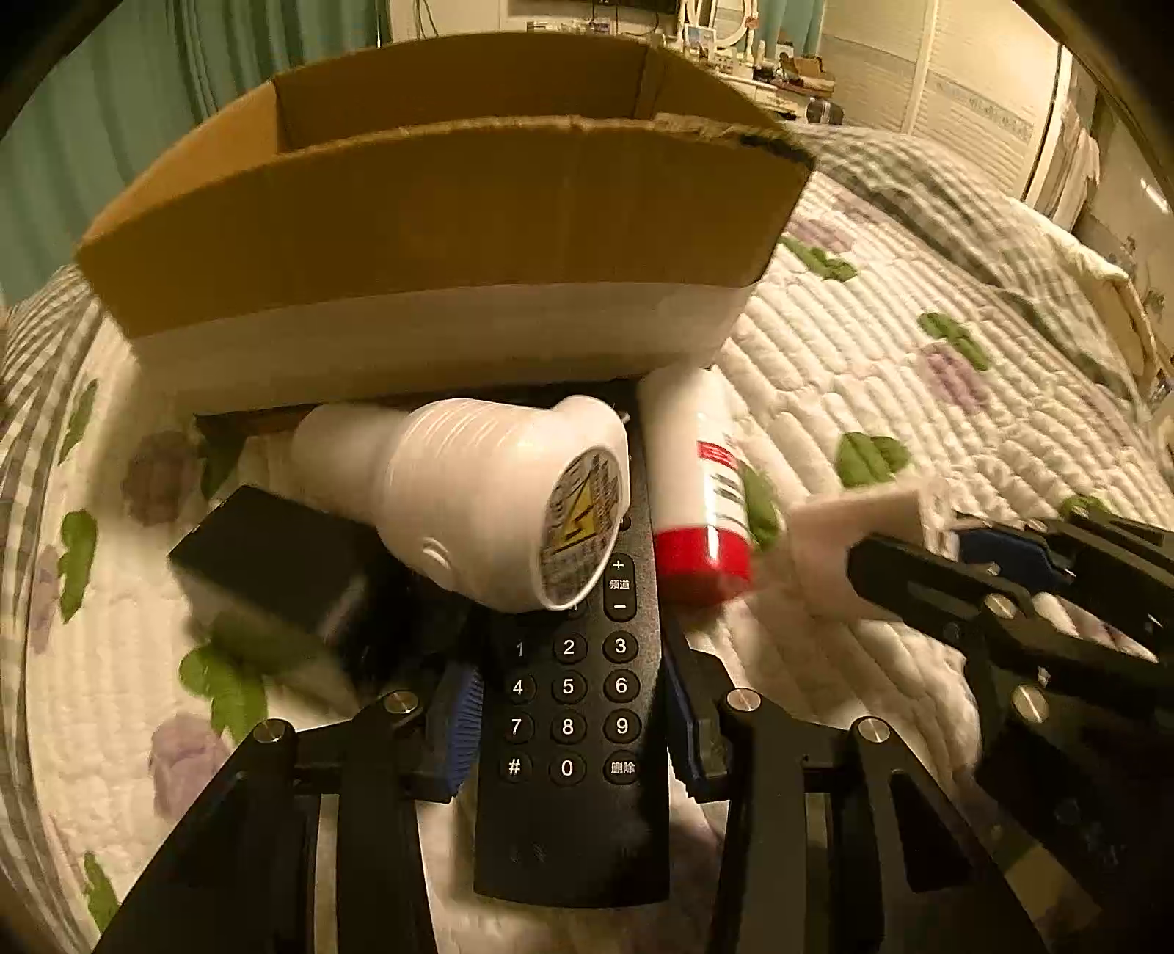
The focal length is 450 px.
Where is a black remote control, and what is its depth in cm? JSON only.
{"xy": [572, 776], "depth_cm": 8.3}
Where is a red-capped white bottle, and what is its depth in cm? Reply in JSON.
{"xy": [687, 425], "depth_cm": 13.5}
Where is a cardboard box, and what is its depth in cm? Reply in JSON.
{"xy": [491, 207], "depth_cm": 8.4}
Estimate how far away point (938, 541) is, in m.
0.088
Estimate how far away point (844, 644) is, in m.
0.122
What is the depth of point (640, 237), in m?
0.097
